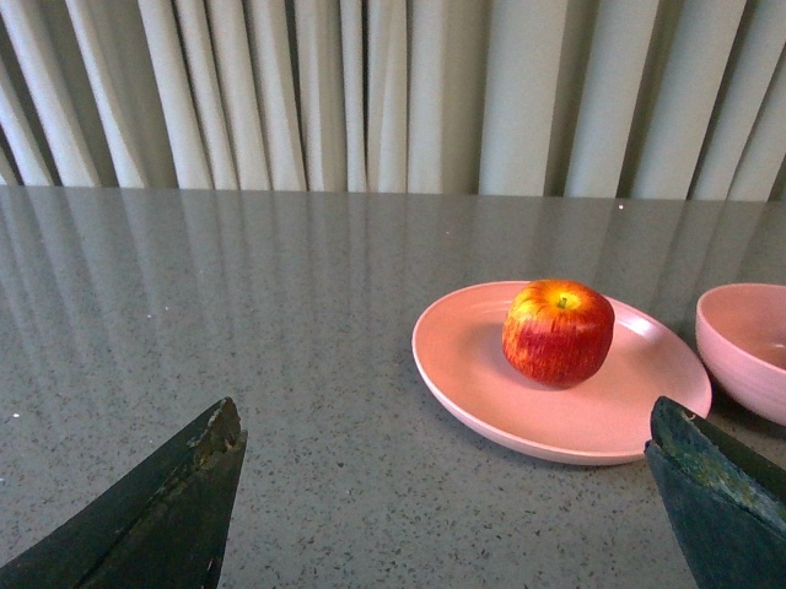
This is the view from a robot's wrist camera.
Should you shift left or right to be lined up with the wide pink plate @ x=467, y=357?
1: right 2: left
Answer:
1
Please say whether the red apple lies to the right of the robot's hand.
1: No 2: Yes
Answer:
2
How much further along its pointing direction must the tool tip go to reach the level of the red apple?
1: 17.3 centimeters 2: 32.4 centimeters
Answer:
1
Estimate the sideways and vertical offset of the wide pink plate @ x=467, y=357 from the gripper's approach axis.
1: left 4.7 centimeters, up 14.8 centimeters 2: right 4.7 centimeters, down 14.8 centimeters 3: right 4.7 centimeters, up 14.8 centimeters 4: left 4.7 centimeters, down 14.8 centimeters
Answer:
2
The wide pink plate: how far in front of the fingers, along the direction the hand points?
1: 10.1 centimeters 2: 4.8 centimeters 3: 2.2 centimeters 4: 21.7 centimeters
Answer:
4
